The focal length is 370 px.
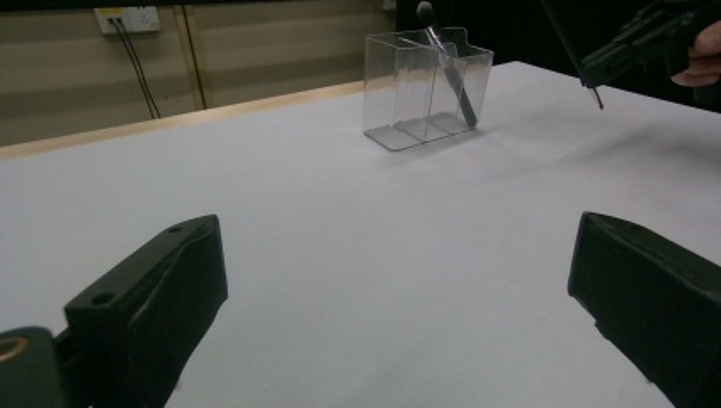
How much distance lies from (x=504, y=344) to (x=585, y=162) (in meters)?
0.26

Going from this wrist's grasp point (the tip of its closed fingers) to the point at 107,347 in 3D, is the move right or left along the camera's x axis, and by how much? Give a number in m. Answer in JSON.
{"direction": "left", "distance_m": 0.049}

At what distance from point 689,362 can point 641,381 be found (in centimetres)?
15.5

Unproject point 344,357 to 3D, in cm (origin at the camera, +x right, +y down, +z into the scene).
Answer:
(-0.8, 7.8, 18.6)

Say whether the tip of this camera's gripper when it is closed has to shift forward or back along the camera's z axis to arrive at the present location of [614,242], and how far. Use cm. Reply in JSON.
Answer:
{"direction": "back", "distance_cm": 3.5}

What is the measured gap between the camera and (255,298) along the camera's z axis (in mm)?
216

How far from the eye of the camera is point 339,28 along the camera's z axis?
5.300 feet

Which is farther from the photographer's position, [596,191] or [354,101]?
[354,101]

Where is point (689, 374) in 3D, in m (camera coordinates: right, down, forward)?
(0.057, 0.030, 0.064)

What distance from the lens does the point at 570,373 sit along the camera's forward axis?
0.18m

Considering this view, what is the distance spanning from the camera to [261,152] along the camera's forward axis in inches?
14.33

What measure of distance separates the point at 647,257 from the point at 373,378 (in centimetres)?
13.9

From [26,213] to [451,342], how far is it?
1.033 feet

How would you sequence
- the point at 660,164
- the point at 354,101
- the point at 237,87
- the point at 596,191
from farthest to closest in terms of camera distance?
the point at 237,87, the point at 354,101, the point at 660,164, the point at 596,191

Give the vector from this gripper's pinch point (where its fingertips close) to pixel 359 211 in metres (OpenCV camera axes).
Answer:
(-0.011, -0.002, 0.176)

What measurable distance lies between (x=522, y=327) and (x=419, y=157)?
0.20 m

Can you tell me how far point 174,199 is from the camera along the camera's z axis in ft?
0.96

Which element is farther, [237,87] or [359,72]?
[359,72]

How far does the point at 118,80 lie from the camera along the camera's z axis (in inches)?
48.01

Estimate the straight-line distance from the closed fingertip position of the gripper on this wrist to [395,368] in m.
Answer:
0.10

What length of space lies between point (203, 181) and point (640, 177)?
0.40 m

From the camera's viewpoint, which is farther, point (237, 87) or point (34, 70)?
point (237, 87)

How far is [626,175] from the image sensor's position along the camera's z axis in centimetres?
35.2

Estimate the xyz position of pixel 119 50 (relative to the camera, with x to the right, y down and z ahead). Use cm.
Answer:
(-77.9, -49.9, 118.2)

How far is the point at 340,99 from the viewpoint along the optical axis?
0.49m

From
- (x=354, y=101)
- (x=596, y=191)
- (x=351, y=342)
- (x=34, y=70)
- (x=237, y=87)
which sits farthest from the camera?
(x=237, y=87)

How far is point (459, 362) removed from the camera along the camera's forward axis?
0.610 feet
